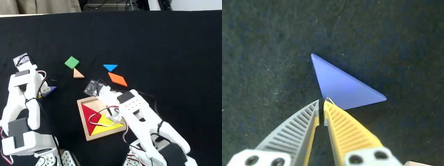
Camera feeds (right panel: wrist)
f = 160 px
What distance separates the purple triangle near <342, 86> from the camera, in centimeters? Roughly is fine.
Close to 11 centimeters.
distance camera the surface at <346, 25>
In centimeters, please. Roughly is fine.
I'd estimate 11 centimeters.
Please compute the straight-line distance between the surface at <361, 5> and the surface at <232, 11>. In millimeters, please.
approx 84 millimeters
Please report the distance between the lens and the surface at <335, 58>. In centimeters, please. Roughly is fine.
Its depth is about 12 centimeters.
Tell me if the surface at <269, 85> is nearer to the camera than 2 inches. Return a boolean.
False
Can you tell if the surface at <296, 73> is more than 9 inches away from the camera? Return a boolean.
False
